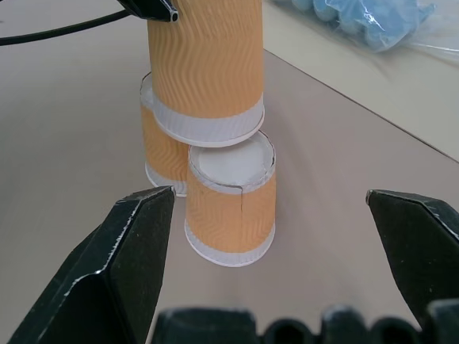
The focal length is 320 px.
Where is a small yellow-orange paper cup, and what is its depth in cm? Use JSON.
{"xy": [231, 180], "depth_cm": 18.0}
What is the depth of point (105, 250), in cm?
6.1
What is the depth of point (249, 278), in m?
0.21
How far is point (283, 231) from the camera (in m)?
0.24
